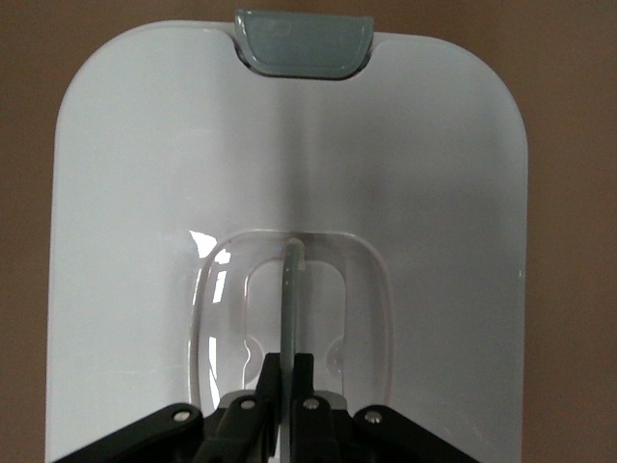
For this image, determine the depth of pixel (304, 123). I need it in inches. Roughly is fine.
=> The depth is 8 in.
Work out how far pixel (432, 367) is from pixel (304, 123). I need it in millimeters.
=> Close to 158 mm.
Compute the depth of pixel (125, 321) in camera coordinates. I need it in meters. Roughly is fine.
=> 0.21 m.
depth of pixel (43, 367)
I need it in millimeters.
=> It's roughly 282 mm from the lens.
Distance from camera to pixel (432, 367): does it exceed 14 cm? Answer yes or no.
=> Yes.
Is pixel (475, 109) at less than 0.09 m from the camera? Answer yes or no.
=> No.
